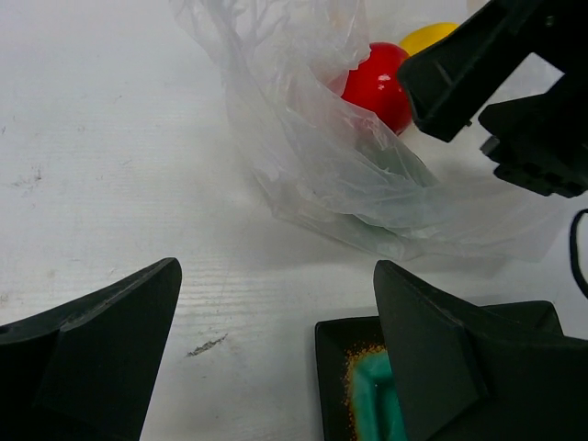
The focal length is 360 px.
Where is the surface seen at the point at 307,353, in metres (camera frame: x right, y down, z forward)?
(0.012, 0.092, 0.259)

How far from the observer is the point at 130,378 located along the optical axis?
10.5cm

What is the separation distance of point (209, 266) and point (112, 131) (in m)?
0.132

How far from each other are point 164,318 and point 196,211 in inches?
5.89

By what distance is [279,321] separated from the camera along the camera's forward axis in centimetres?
26.2

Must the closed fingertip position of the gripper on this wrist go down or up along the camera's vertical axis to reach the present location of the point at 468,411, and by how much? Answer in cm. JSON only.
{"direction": "down", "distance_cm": 2.1}

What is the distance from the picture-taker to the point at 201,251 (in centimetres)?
26.5

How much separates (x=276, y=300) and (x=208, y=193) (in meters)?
0.098

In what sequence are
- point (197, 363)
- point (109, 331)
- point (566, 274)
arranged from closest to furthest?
1. point (109, 331)
2. point (197, 363)
3. point (566, 274)

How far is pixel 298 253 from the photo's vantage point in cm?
28.2

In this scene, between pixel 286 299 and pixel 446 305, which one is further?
pixel 286 299

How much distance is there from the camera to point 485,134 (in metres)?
0.357

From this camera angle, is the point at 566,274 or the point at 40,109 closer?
the point at 40,109

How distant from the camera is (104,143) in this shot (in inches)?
10.82

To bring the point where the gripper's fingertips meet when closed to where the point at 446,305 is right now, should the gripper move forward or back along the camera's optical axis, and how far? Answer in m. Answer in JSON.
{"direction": "back", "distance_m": 0.057}

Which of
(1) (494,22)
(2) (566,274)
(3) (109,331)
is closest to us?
(3) (109,331)

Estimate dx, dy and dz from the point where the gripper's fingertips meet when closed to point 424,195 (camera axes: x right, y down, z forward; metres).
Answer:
(0.091, -0.036, 0.078)

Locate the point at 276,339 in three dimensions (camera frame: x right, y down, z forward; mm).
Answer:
(-10, 81, 257)

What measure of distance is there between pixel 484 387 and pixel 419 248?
0.236m

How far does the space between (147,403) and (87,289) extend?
15.3 centimetres

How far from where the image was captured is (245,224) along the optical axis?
0.917 feet

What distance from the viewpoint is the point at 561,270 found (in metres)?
0.338

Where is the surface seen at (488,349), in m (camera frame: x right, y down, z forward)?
(0.036, 0.022, 0.064)

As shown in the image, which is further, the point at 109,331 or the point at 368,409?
the point at 368,409

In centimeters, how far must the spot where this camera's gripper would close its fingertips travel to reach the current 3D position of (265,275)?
12.3

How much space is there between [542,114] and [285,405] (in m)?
0.224

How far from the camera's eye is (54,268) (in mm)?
240
